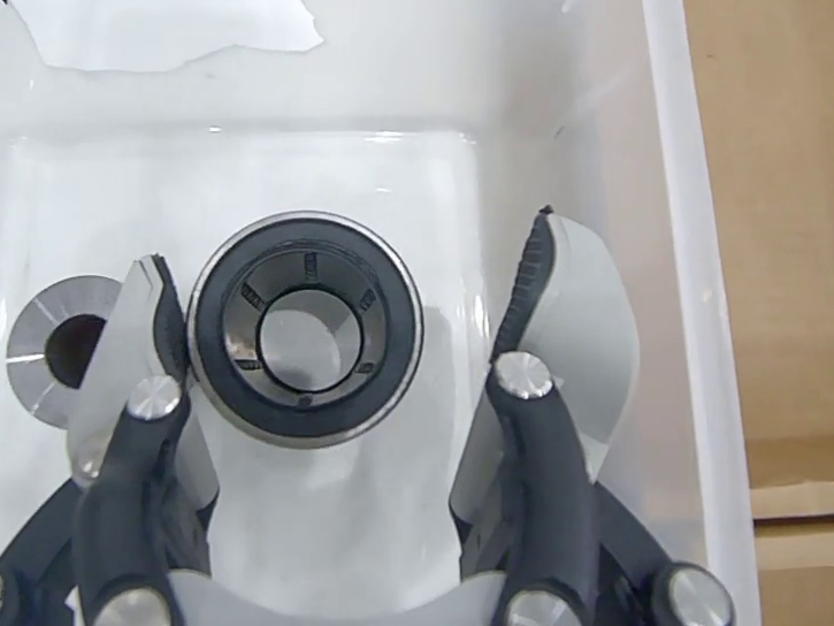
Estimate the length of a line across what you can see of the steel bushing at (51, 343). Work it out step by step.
Real size ≈ 3.4 cm
Edge pixels: (26, 407), (79, 275)
Size in pixels = √((79 − 26)² + (407 − 275)²) = 142 px
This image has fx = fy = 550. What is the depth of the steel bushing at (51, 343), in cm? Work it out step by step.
Depth = focal length × real size / size in pixels = 550 × 3.4 / 142 = 13.2 cm
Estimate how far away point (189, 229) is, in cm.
19.4
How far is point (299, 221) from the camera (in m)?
0.120
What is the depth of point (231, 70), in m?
0.168
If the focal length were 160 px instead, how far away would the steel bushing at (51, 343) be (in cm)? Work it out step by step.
Depth = focal length × real size / size in pixels = 160 × 3.4 / 142 = 3.8 cm
